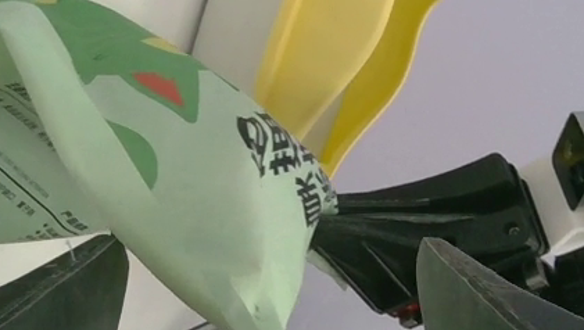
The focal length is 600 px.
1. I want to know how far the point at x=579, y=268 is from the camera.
Roughly 35.2 centimetres from the viewpoint.
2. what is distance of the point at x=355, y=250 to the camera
Depth: 32.6 centimetres.
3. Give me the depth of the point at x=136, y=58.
About 18.6 centimetres.
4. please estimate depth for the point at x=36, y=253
Looks like 38.9 centimetres.
